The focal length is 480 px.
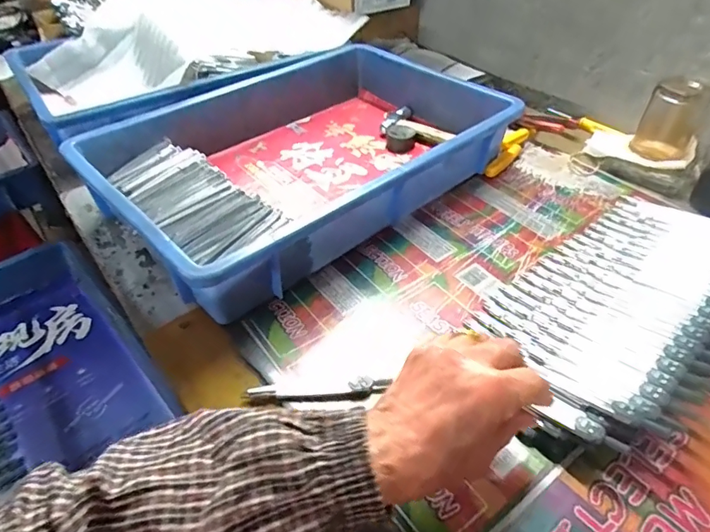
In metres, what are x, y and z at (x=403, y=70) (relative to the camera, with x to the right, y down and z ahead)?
(0.067, -0.266, 0.648)

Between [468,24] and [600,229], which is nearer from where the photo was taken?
[600,229]

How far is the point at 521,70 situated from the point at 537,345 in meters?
0.513

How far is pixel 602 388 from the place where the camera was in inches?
13.04

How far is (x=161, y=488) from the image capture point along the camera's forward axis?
236 millimetres

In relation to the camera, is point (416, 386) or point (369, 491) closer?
point (369, 491)

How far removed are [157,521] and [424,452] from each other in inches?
5.24

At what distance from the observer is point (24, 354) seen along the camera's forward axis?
1.962ft

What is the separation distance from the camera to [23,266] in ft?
2.065

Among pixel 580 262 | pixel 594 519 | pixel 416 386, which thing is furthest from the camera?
pixel 580 262

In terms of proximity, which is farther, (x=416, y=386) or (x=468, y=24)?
(x=468, y=24)

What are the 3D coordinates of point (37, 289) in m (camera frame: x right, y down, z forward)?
(-0.434, 0.032, 0.653)

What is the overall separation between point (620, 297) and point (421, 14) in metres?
0.621

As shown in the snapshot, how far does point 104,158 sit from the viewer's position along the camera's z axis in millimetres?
511

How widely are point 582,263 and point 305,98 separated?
0.473 m

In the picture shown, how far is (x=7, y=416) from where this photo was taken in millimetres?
527

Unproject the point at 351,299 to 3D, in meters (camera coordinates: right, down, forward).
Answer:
(-0.003, 0.031, 0.437)

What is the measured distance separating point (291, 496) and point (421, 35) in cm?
80.1

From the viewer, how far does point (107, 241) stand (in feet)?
1.638

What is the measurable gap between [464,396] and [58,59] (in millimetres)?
795

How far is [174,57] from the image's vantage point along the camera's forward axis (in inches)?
24.04

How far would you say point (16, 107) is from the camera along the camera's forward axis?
2.326ft

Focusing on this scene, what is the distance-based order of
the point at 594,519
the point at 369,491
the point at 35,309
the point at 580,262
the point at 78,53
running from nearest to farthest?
the point at 369,491
the point at 594,519
the point at 580,262
the point at 35,309
the point at 78,53
